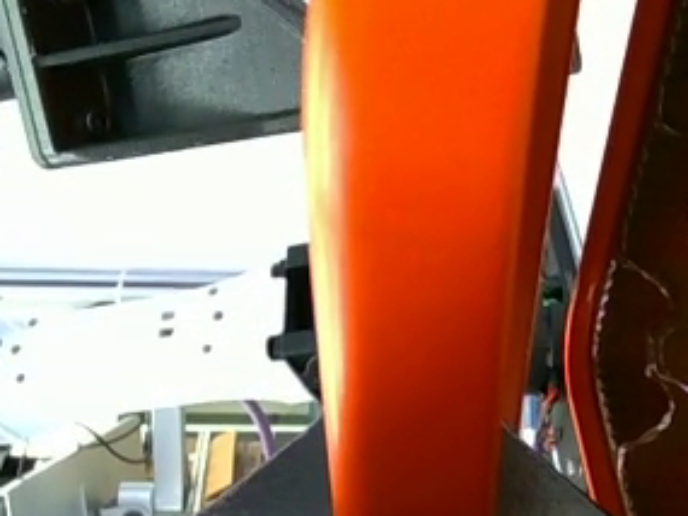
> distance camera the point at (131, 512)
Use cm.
98.4 centimetres
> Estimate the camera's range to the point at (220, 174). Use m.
0.826 metres
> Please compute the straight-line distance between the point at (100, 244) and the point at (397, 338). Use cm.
84.2 centimetres
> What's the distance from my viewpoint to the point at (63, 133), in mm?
215 millimetres
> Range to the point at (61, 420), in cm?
51.9 centimetres
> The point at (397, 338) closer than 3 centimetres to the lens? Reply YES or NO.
NO
